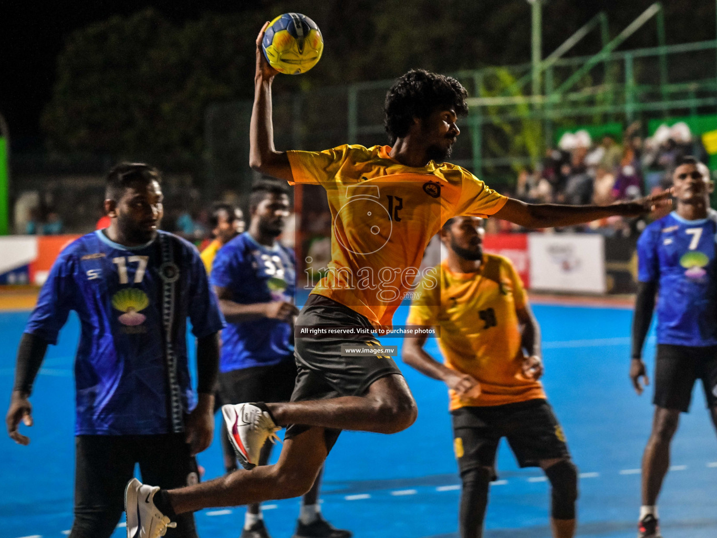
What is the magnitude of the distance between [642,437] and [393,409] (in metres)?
5.32

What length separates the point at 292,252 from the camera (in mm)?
7133

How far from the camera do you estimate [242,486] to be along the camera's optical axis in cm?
429

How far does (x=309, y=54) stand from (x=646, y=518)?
3.40 m

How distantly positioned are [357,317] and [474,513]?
1.39 meters

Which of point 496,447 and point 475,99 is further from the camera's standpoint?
point 475,99

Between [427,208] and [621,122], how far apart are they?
21.4 metres

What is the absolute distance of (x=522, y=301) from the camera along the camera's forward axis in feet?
19.1

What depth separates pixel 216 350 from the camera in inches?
190

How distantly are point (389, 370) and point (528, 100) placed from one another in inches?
866

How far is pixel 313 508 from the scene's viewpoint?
625cm

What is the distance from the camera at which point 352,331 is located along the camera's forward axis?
4.37 m

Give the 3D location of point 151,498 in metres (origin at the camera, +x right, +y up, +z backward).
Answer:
(-0.89, -0.99, -4.34)

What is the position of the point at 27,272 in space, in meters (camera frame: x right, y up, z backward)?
(-8.30, -0.10, -25.28)

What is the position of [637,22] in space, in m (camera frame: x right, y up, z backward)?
(7.21, 6.37, -25.90)

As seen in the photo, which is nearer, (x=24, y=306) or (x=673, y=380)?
(x=673, y=380)

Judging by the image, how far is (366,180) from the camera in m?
4.44

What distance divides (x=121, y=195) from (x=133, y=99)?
4510cm

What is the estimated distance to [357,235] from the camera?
442 centimetres

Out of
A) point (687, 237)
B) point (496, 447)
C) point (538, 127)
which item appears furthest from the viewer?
point (538, 127)

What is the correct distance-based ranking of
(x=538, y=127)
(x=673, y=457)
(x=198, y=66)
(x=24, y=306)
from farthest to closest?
1. (x=198, y=66)
2. (x=538, y=127)
3. (x=24, y=306)
4. (x=673, y=457)

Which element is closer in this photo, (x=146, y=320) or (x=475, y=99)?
(x=146, y=320)

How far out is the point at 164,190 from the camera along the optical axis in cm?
3193
